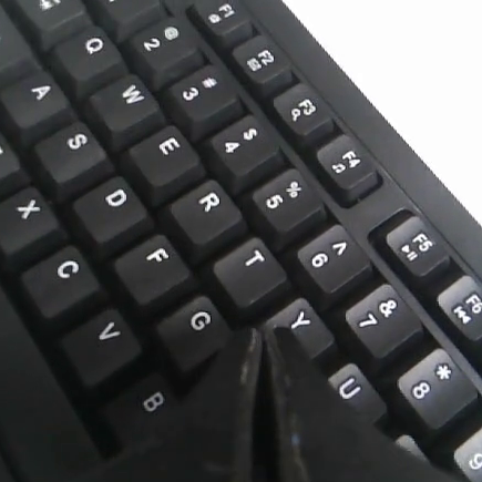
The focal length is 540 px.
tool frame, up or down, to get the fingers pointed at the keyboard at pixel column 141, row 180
up
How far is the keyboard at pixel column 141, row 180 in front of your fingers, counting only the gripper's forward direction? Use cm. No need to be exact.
4 cm
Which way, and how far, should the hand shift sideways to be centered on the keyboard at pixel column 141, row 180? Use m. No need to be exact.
0.03 m left
